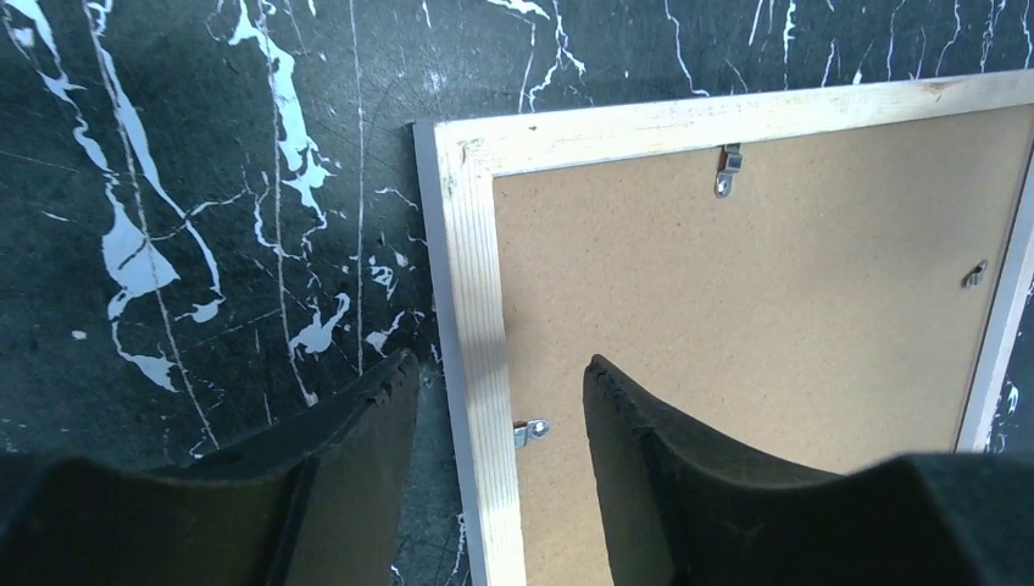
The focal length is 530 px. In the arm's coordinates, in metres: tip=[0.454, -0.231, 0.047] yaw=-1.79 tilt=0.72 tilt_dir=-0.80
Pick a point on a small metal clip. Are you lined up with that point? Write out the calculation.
Small metal clip: at (978, 271)
Spot straight below the gripper: (484, 348)
Error right in the picture ≈ 0.295 m
Error up in the picture ≈ -0.008 m (measured in the arm's xy plane; from this camera angle, the point appears above the landing spot)
Picture right, in the arm's axes = (cos(yaw), sin(yaw)) = (cos(-1.79), sin(-1.79)) = (-0.217, -0.976)
Picture up, in the arm's axes = (-sin(yaw), cos(yaw)) = (0.976, -0.217)
Move = error right * picture right + error up * picture up = 0.295 * (-0.217, -0.976) + (-0.008) * (0.976, -0.217) = (-0.072, -0.286) m
Target = tip + move = (0.454, -0.231) + (-0.072, -0.286) = (0.382, -0.517) m
Length of the move = sqrt((-0.072)^2 + (-0.286)^2) = 0.295 m
Lined up (within 0.02 m)? 0.295 >= 0.02, so no
